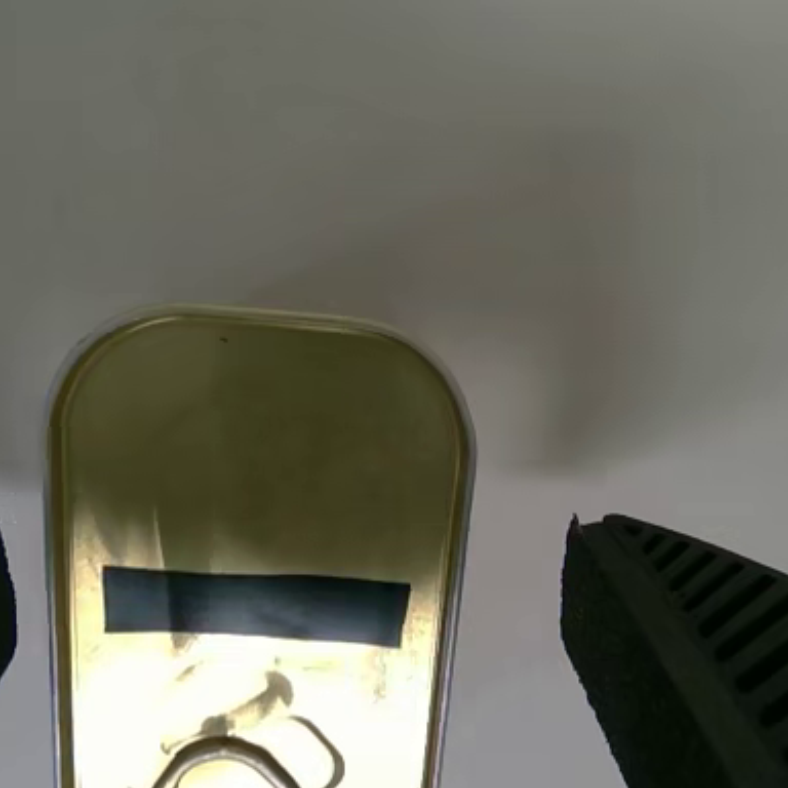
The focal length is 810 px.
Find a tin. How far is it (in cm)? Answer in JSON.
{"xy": [265, 462], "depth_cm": 10.9}
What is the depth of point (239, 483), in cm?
11.0
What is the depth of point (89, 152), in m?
0.140
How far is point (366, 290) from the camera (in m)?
0.148
